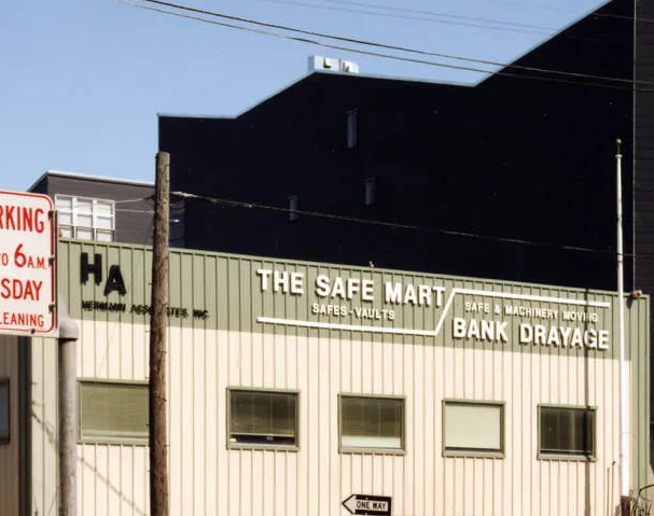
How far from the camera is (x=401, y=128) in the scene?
55860mm

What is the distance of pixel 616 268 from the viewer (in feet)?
148

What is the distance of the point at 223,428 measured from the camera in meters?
37.3

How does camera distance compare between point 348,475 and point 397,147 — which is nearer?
point 348,475

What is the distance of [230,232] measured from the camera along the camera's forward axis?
63.2 m

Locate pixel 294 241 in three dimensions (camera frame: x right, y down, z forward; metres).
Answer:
(-1.10, -0.54, 60.42)

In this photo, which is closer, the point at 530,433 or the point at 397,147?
the point at 530,433

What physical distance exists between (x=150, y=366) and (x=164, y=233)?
2.53 meters

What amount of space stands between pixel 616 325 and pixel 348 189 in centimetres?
1583

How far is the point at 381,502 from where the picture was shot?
35.9 meters

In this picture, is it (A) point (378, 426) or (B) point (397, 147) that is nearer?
(A) point (378, 426)

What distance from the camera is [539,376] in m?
42.0

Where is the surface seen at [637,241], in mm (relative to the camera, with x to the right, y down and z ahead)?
(7885, -404, 45071)

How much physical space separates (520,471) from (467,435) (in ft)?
5.79

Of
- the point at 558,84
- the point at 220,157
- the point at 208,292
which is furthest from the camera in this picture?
the point at 220,157

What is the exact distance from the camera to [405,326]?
40.0 meters

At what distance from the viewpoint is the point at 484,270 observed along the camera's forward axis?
2060 inches

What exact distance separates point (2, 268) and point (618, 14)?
137 feet

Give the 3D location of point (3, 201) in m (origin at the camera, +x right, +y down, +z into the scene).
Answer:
(-1.08, -0.19, 5.95)

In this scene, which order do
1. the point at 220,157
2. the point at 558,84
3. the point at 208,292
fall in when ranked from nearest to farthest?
the point at 208,292
the point at 558,84
the point at 220,157

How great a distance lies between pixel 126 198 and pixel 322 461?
28886 millimetres

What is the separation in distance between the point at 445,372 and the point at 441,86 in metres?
16.3

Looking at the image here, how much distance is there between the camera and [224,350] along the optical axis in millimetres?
37453
